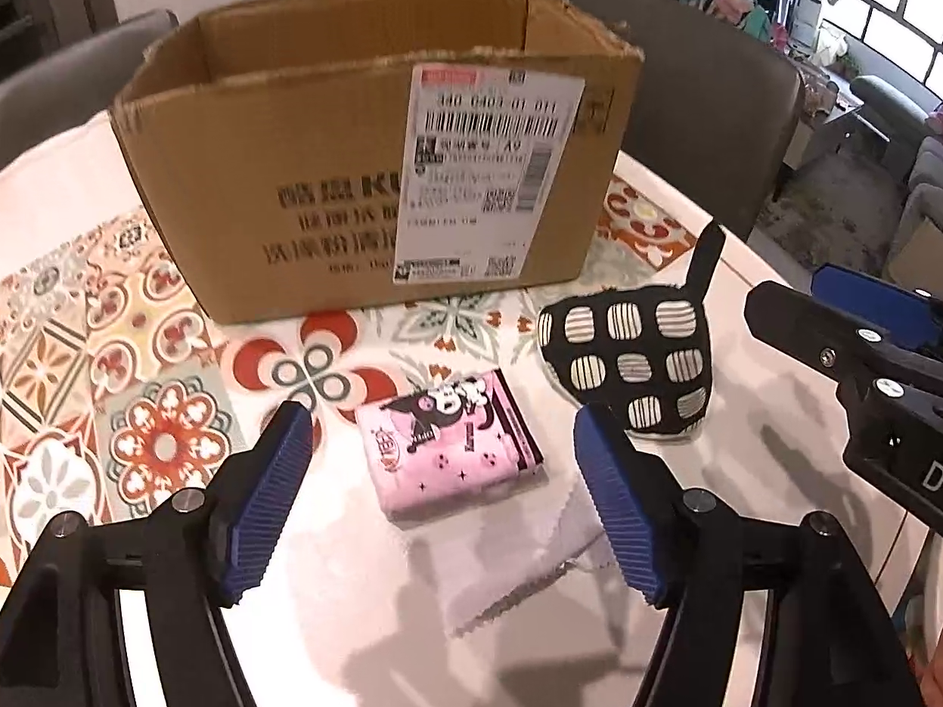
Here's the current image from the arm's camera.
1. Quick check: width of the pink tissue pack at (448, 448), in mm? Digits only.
69
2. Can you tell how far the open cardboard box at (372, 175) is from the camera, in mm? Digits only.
195
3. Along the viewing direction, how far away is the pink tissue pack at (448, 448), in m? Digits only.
0.186
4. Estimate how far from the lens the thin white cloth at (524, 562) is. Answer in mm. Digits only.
178
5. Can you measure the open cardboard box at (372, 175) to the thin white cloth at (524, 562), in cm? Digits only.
18.3
